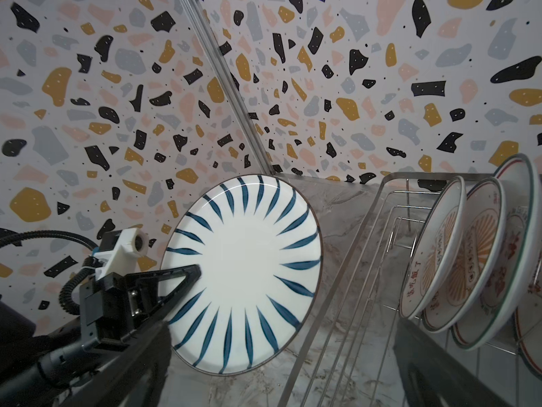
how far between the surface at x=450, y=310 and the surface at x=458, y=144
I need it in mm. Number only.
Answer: 328
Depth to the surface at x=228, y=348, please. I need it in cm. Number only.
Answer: 23
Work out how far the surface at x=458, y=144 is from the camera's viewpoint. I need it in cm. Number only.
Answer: 40
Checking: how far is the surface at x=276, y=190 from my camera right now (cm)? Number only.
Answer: 28
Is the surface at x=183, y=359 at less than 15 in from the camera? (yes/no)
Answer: Yes.
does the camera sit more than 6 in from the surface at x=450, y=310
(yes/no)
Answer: Yes.
